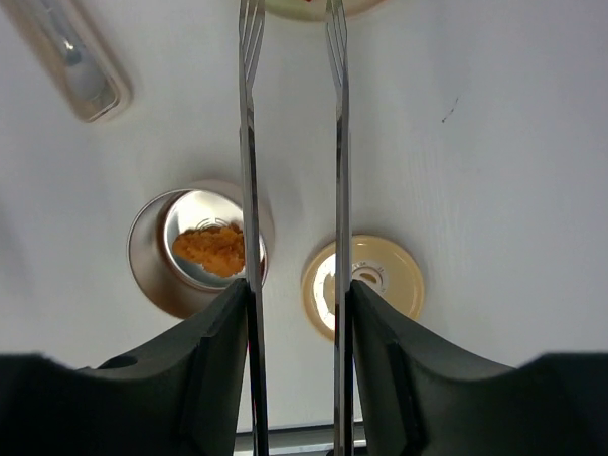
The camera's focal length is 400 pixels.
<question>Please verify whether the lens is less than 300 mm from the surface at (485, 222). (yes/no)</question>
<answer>No.</answer>
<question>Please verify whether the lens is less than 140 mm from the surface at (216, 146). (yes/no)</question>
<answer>No.</answer>
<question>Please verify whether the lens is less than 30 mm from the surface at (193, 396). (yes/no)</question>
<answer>No.</answer>
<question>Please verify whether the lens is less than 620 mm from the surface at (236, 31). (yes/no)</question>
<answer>Yes.</answer>
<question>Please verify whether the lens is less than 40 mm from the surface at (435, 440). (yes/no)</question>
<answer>No.</answer>
